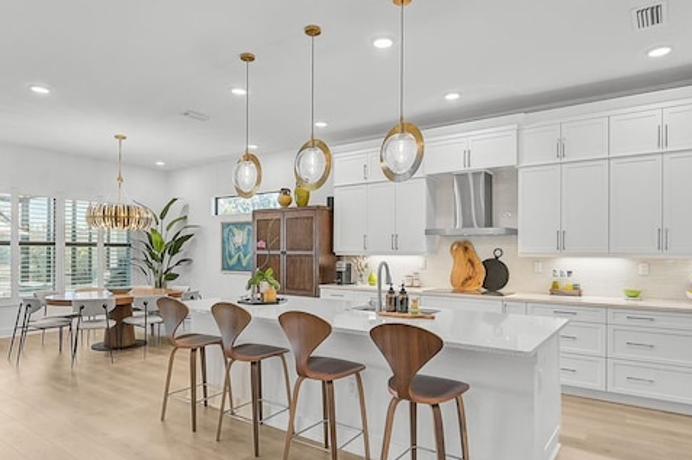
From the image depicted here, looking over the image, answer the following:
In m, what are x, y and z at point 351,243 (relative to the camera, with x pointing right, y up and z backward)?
(0.08, -0.18, -6.17)

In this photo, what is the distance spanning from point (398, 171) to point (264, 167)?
4.99m

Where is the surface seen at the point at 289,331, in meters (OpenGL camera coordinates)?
(-0.33, -0.60, -2.73)

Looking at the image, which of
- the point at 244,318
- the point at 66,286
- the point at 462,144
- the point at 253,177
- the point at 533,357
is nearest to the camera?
the point at 533,357

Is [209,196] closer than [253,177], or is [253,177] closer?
[253,177]

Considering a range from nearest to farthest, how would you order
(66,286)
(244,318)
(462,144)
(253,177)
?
(244,318) < (253,177) < (462,144) < (66,286)

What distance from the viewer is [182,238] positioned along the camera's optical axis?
845cm

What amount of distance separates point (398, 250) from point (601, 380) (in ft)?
8.38

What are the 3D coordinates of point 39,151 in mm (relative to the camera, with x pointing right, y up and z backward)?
(-4829, 1227, -7495)

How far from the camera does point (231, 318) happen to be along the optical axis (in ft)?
10.2

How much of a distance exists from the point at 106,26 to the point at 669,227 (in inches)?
188

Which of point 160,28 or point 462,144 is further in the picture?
point 462,144

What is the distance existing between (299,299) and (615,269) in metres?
3.13

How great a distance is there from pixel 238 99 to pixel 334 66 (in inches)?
53.9

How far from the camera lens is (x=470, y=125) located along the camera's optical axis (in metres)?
5.16

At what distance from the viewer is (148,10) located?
316 cm

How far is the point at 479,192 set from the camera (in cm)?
518

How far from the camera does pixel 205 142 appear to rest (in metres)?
6.93

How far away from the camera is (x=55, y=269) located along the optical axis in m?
7.55

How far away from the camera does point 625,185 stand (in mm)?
4303

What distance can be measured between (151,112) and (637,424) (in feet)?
18.5

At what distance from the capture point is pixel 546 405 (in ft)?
8.95

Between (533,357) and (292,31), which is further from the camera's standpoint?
(292,31)
